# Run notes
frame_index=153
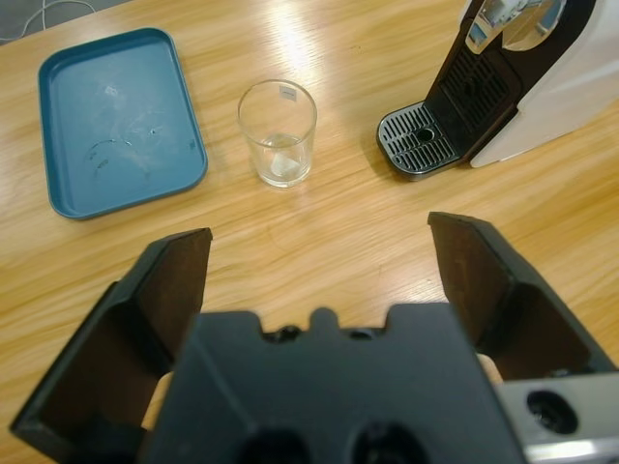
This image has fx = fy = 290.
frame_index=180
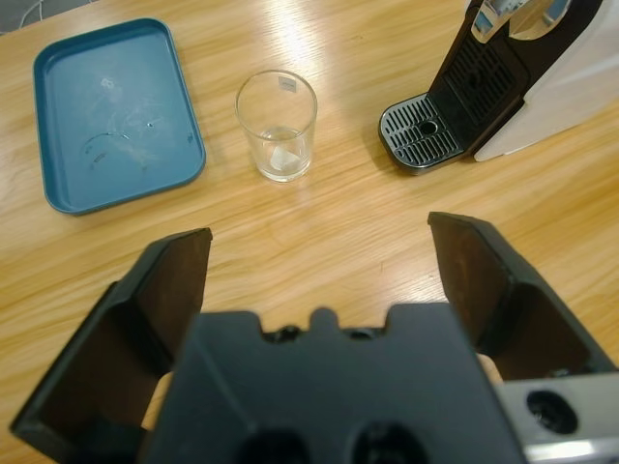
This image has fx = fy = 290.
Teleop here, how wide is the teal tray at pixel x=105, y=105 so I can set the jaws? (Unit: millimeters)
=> 172
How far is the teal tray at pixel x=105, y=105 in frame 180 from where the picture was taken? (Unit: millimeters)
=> 333
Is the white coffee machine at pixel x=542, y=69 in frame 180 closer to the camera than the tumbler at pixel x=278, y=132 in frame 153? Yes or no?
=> Yes.
